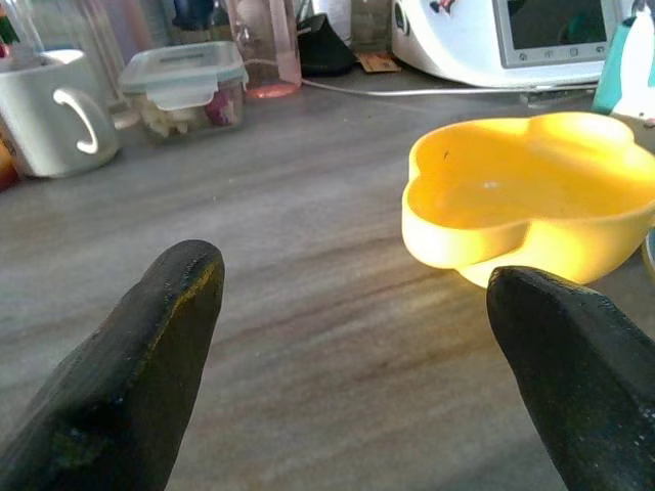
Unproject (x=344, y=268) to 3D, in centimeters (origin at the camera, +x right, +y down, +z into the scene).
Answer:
(0.7, 1.4, 21.8)

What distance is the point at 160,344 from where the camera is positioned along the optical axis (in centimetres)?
6.4

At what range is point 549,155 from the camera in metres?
0.22

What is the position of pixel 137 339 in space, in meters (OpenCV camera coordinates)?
(-0.029, 0.015, 0.063)

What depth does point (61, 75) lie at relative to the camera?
30.4cm

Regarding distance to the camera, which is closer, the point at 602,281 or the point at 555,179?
the point at 602,281

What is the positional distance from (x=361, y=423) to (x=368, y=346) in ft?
0.12

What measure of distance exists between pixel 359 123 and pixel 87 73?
0.23 metres

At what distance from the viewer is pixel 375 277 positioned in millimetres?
210

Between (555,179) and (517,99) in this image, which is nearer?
(555,179)

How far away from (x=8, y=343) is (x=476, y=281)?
0.22m

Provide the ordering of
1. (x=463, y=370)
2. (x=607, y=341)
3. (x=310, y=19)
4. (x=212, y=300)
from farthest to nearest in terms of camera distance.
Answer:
(x=310, y=19), (x=463, y=370), (x=212, y=300), (x=607, y=341)

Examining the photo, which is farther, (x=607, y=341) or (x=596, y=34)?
(x=596, y=34)

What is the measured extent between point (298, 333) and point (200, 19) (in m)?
0.49

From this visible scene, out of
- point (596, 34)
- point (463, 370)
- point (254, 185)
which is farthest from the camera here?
point (596, 34)

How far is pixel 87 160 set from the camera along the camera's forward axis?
13.23 inches

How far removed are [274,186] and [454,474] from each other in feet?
0.72

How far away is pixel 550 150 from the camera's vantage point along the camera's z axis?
0.22m

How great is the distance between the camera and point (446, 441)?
14.0 cm

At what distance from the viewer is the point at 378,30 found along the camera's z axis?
594 millimetres

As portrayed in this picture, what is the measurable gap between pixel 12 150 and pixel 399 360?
0.34 m

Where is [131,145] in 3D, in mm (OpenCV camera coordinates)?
(-187, -90, 387)

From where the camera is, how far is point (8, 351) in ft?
0.62
